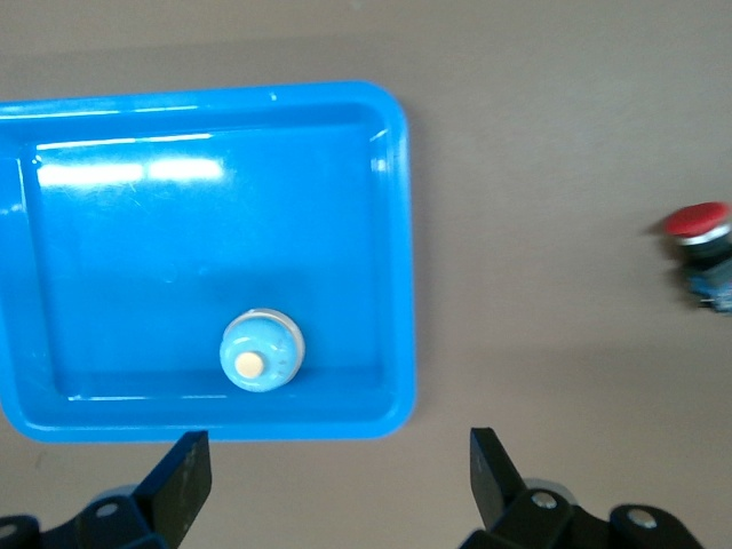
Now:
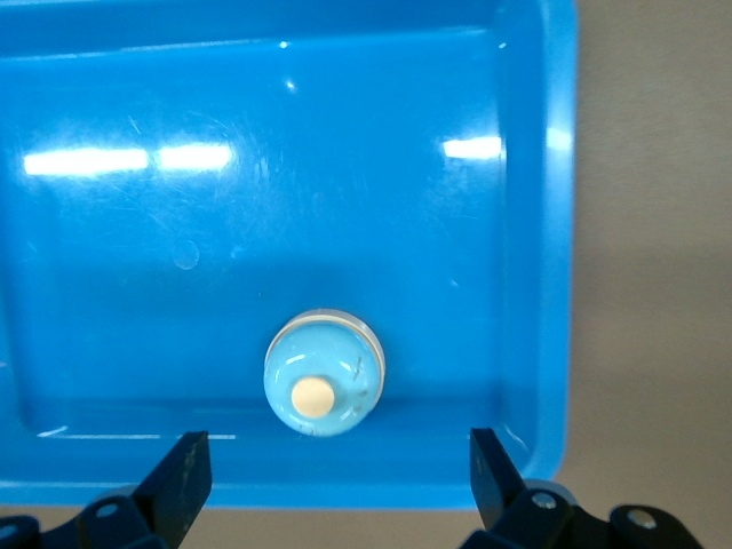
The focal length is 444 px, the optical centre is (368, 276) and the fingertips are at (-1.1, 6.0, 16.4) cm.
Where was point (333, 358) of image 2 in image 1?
[262, 340]
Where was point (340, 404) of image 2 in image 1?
[267, 369]
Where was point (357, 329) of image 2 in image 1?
[281, 321]
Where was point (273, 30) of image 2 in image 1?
[228, 124]
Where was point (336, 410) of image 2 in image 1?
[265, 373]
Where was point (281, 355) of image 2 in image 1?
[231, 338]
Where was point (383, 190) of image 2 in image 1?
[299, 227]
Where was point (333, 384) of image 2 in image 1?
[262, 357]
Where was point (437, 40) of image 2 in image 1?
[329, 133]
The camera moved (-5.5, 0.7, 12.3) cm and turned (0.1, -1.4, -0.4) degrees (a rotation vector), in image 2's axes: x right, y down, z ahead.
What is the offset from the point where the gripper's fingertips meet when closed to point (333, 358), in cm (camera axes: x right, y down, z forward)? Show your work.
Match in image 1: (262, 340)
Lens distortion: small
Corrected for the turn = (262, 340) rotated by (-0.1, 1.4, 0.4) degrees = (273, 340)
Disparity in x = 273 - 333 = -60 px
Pixels from centre = 273 - 368 = -95 px
Depth = (focal length * move right - pixels from centre * move ahead) / disparity = (444 * (-5.5) - (-95) * 12.3) / (-60) = (-2442 - (-1168.5)) / (-60) = -1273.5 / (-60) = 21.2 cm
Right of the camera = (x - centre x) * depth / focal length = (333 - 368) * 21.2 / 444 = -1.7 cm
Down from the camera = (y - centre y) * depth / focal length = (358 - 276) * 21.2 / 444 = 3.9 cm
From the fingertips = (right, down, depth) - fingertips = (-1.7, 3.9, 21.2) - (-1.1, 6.0, 16.4) = (-0.6, -2.1, 4.8) cm
Between the fingers? no
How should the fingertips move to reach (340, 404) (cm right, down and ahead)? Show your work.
Match in image 1: (267, 369)
Lens distortion: small
Corrected for the turn = (267, 369) rotated by (-0.1, 1.4, 0.4) degrees = (278, 369)
Disparity in x = 278 - 340 = -62 px
Pixels from centre = 278 - 368 = -90 px
Depth = (focal length * move right - pixels from centre * move ahead) / disparity = (444 * (-5.5) - (-90) * 12.3) / (-62) = (-2442 - (-1107)) / (-62) = -1335 / (-62) = 21.5 cm
Right of the camera = (x - centre x) * depth / focal length = (340 - 368) * 21.5 / 444 = -1.4 cm
Down from the camera = (y - centre y) * depth / focal length = (404 - 276) * 21.5 / 444 = 6.2 cm
From the fingertips = (right, down, depth) - fingertips = (-1.4, 6.2, 21.5) - (-1.1, 6.0, 16.4) = (-0.3, 0.2, 5.1) cm
Between the fingers? no
